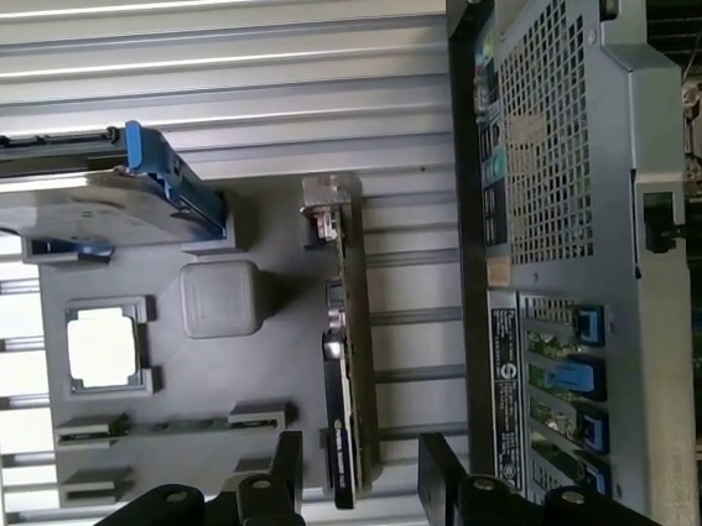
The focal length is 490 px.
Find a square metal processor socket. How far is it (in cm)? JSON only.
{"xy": [108, 365], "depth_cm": 30.9}
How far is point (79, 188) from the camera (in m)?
0.181
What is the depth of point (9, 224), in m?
0.231
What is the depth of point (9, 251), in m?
0.328
